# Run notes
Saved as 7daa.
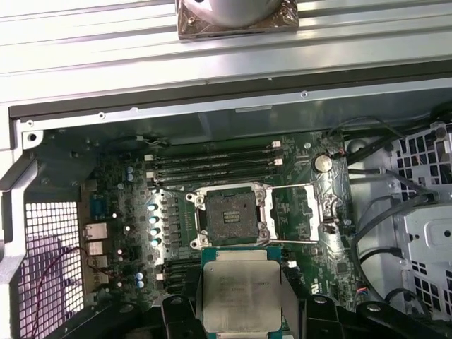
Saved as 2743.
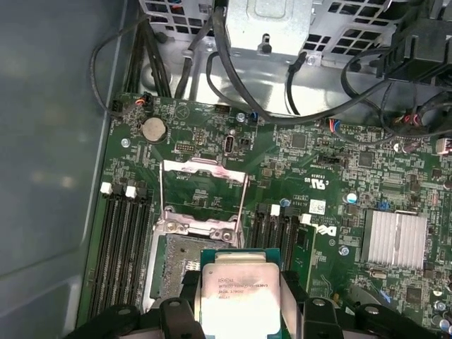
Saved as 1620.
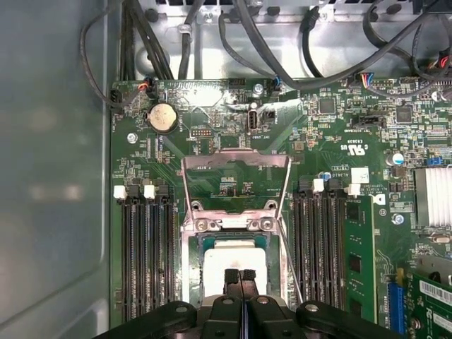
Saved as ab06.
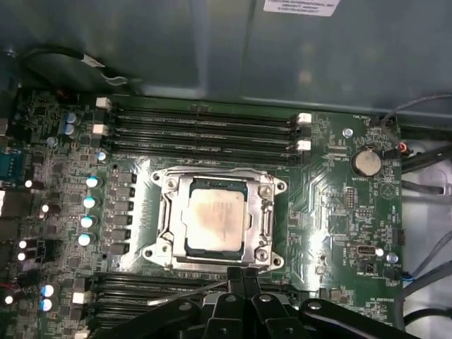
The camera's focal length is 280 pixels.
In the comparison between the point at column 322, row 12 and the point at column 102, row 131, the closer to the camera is the point at column 322, row 12.
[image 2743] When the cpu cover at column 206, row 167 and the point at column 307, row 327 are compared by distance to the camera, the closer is the point at column 307, row 327.
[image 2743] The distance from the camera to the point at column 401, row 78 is 0.192 meters.
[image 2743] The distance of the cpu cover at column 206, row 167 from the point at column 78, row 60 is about 0.119 meters.
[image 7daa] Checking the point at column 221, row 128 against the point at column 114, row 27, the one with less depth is the point at column 221, row 128.
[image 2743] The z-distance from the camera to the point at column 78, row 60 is 0.186 meters.
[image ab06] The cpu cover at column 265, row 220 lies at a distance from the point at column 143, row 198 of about 0.091 meters.
